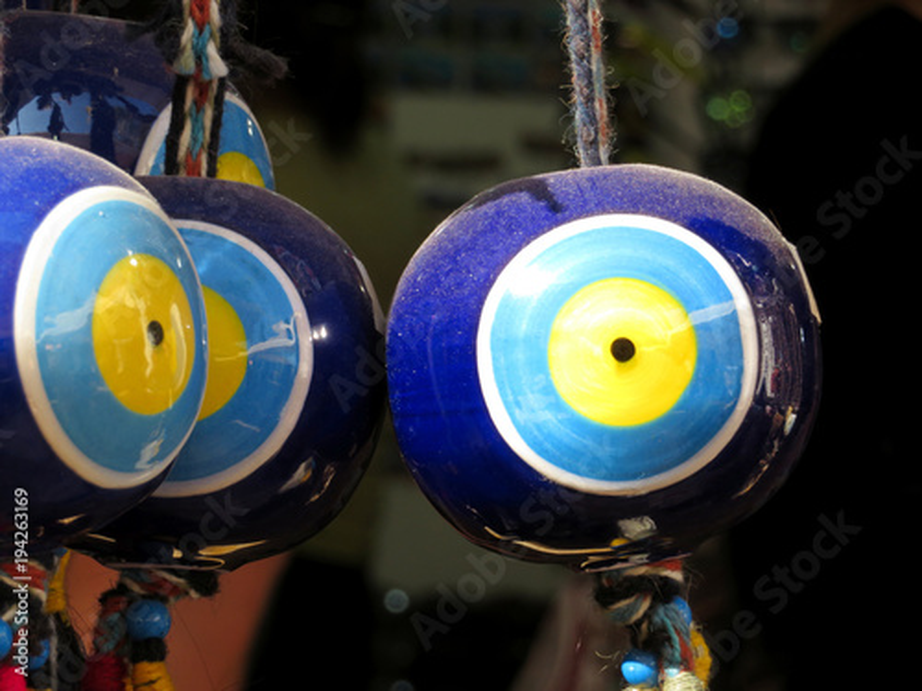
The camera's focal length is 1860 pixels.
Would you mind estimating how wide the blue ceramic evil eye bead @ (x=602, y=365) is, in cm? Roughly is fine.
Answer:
8
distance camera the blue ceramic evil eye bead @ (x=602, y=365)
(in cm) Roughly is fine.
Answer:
34
